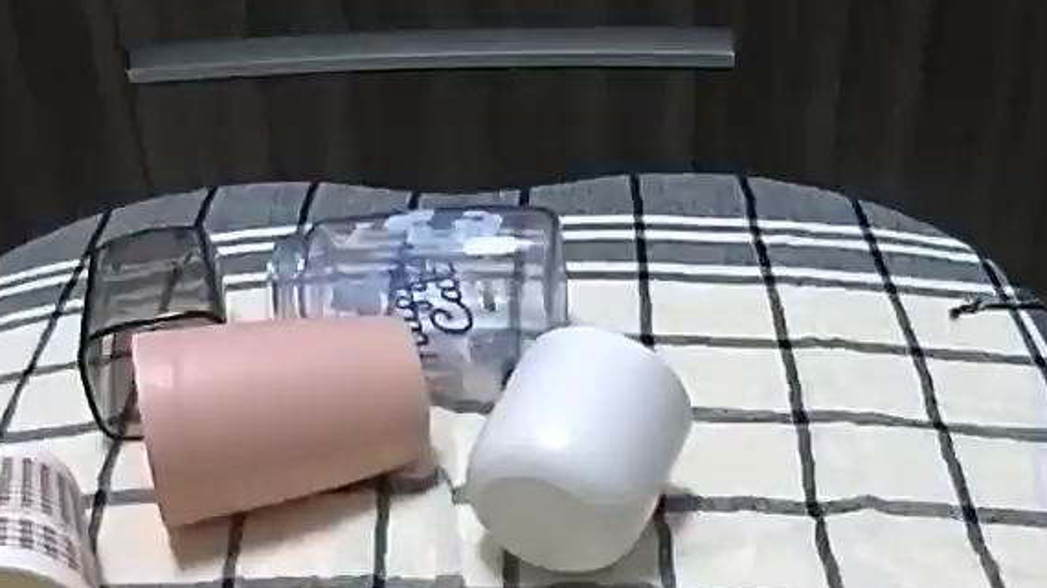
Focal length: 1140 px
If a tool must reach the white cup seen at (581, 445) from the side not facing the pink cup seen at (265, 412), is that right or left, from the camera's view?
right

Which of the pink cup seen at (265, 412) or the white cup seen at (581, 445) does not have the other one to its right, from the camera's view?
the white cup

